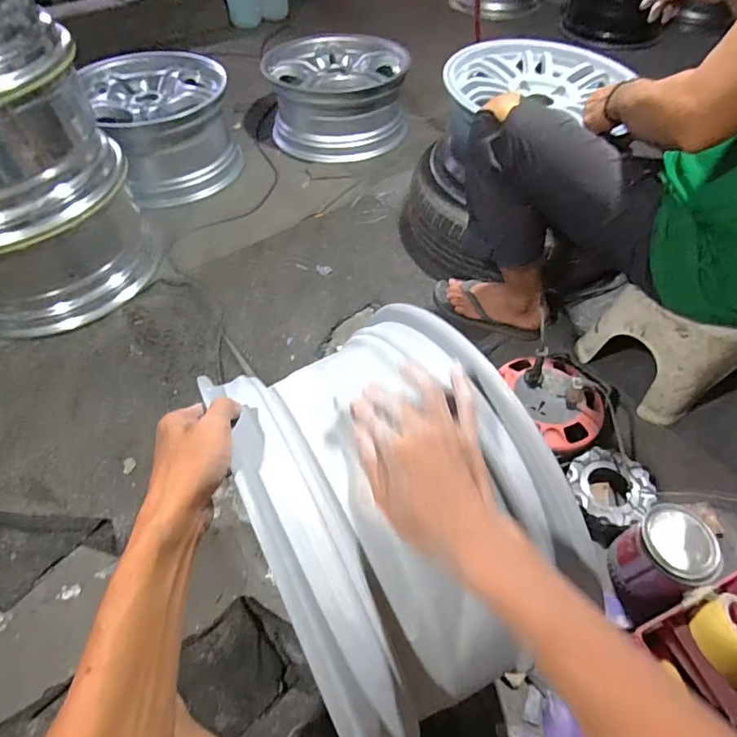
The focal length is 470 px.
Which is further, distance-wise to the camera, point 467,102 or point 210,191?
point 210,191

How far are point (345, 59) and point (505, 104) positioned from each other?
981mm

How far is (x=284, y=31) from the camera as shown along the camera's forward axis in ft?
6.761

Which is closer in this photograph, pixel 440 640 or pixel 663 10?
pixel 440 640

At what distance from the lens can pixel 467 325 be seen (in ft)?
3.389

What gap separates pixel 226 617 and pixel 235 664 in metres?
0.062

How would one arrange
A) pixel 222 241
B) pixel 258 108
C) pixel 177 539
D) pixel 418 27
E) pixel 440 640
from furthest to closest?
pixel 418 27, pixel 258 108, pixel 222 241, pixel 440 640, pixel 177 539

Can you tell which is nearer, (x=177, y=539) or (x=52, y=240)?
(x=177, y=539)

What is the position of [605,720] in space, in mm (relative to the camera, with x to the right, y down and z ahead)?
(133, 197, 263)

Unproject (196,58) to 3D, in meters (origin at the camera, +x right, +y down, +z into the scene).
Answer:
(-0.500, -0.904, 1.368)

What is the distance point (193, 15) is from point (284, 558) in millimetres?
2393

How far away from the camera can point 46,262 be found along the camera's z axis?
1007mm

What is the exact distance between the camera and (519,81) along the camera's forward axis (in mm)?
1004

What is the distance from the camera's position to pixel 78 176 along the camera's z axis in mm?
960

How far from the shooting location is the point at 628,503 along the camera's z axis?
2.531ft

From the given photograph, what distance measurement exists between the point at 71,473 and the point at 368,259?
775 millimetres

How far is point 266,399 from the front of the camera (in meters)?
0.431

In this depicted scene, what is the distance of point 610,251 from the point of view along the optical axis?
0.754 metres

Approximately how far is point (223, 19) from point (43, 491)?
207.1cm

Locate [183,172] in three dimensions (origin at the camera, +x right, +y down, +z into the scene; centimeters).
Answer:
(-51.6, -54.6, 130.7)

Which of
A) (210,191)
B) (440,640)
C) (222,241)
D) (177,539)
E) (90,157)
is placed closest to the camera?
(177,539)

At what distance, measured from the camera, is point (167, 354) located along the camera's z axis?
0.984 m

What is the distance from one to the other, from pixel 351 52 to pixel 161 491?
157.9 cm
